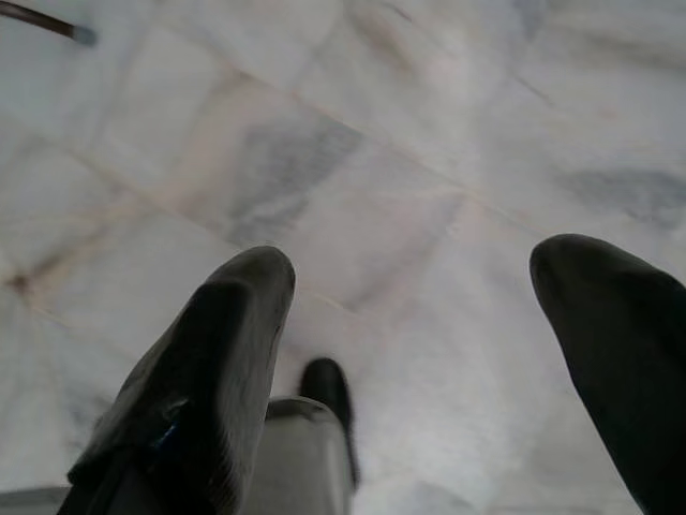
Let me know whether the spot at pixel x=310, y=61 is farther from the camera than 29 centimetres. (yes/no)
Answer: Yes.
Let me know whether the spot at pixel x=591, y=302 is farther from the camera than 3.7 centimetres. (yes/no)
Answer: Yes.
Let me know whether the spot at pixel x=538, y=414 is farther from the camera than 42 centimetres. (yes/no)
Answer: Yes.
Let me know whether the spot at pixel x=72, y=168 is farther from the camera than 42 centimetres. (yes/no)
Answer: Yes.
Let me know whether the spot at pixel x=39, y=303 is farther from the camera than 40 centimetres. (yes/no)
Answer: Yes.
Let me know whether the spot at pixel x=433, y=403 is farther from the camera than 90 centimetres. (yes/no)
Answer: No.
